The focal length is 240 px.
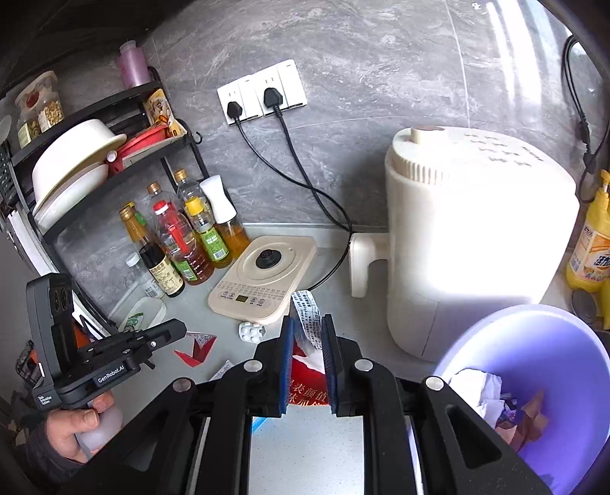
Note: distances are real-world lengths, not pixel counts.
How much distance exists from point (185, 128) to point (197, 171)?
125 mm

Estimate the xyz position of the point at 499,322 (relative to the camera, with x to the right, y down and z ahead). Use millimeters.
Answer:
(146, 46, 126)

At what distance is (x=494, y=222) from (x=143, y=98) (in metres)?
0.694

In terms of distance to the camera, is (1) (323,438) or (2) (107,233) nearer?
(1) (323,438)

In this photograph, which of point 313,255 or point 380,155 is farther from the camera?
point 313,255

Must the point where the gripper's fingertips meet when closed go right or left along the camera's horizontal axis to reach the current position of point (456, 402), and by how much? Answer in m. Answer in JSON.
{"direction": "right", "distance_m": 0.043}

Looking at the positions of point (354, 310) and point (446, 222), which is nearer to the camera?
point (446, 222)

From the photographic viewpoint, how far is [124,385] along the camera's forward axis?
1.105 ft

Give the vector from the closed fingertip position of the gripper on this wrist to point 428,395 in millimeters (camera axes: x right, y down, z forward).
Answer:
(36, 3, -75)

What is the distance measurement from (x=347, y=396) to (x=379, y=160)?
379 millimetres

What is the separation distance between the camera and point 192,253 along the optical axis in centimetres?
49.7

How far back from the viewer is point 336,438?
0.227 metres

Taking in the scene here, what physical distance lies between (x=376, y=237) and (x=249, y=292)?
25.6cm

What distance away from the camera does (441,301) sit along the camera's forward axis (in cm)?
18.8

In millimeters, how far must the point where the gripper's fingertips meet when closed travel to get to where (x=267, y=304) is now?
276

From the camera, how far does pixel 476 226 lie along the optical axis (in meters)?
0.132

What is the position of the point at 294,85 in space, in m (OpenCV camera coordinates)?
(-0.017, -0.288, 0.306)

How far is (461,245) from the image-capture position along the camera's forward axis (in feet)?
0.481

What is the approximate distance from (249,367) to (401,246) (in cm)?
17.6

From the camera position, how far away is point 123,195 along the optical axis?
0.456m

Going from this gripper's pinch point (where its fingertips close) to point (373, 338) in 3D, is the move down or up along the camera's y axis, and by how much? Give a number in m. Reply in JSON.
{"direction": "down", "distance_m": 0.079}

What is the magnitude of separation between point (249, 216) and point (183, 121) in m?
0.297

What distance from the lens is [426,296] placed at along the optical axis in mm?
197

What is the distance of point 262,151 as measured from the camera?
1.417 ft

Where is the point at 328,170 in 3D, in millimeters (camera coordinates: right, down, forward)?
(43, -167, 410)

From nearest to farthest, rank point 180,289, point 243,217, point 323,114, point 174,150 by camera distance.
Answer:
point 323,114 < point 174,150 < point 180,289 < point 243,217

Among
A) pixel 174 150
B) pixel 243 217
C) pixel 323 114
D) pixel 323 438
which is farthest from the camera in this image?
pixel 243 217
